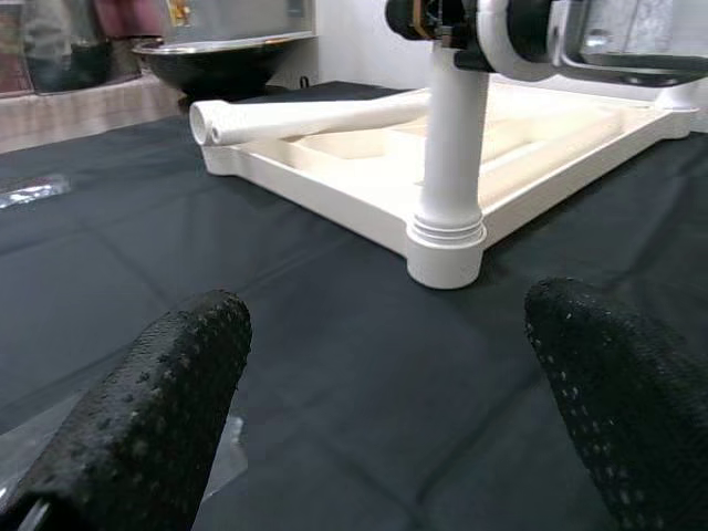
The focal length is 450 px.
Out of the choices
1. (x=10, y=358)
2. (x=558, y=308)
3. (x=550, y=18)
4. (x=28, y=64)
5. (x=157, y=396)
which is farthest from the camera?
(x=28, y=64)

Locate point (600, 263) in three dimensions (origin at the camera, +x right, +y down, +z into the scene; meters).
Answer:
(0.164, -0.002, 0.301)

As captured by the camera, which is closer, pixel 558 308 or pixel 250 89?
pixel 558 308

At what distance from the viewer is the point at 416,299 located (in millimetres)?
277

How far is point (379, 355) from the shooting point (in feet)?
0.777

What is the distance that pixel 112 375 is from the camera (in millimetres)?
66

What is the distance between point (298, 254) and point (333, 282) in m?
0.047

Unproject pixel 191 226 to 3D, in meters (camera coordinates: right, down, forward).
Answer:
(-0.141, -0.034, 0.372)

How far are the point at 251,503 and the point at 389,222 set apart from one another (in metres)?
0.201

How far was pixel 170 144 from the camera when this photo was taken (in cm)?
57.7

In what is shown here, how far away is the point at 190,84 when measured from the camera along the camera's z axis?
85.6 cm

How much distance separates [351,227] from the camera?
352 mm

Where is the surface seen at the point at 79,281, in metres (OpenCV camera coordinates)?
(-0.194, 0.010, 0.304)

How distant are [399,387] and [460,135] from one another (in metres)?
0.143

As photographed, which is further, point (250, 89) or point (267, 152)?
point (250, 89)

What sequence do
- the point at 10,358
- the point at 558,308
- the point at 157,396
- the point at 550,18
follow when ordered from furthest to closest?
the point at 10,358
the point at 550,18
the point at 558,308
the point at 157,396

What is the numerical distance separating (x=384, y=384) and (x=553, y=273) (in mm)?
148

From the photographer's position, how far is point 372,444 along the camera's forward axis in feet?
0.629

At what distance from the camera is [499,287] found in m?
0.283

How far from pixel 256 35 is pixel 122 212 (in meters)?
0.604

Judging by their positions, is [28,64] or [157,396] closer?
[157,396]

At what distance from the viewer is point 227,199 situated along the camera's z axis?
0.419 m

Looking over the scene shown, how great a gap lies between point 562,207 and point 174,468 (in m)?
0.381
